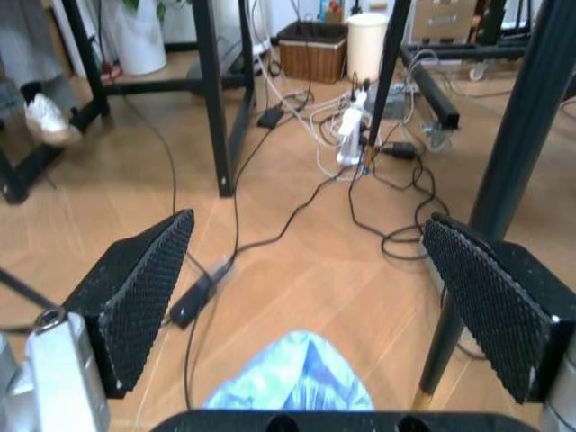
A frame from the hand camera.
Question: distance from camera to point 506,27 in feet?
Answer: 6.6

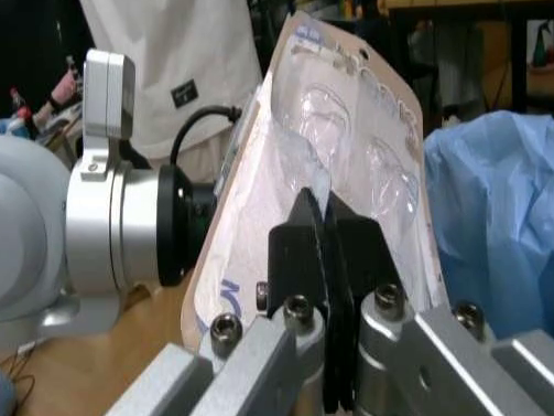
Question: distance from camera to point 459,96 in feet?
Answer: 5.4

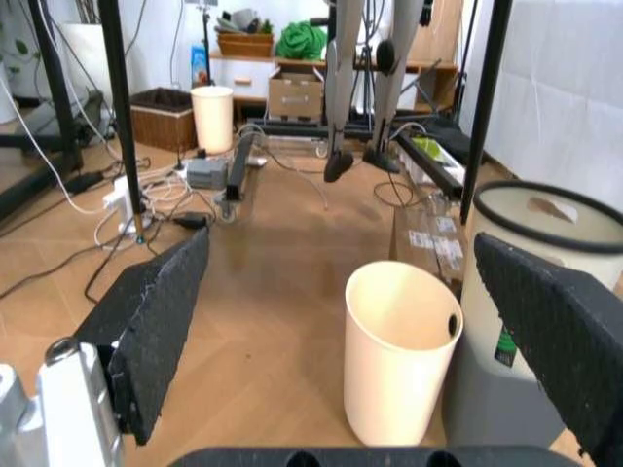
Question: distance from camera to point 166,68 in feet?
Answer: 8.1

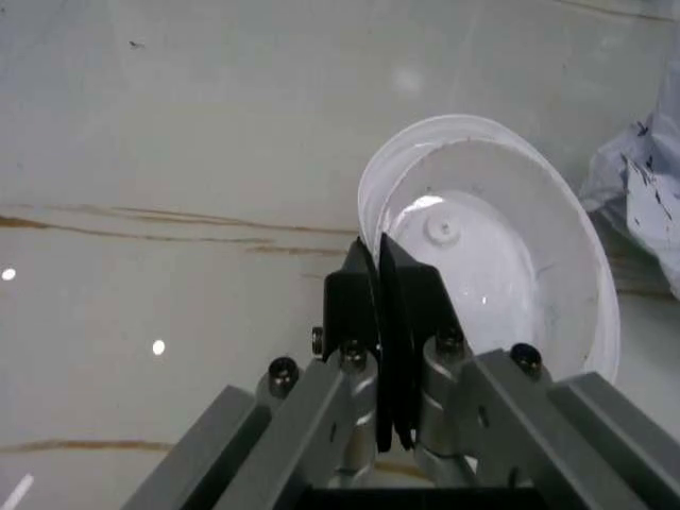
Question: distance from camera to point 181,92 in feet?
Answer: 0.7

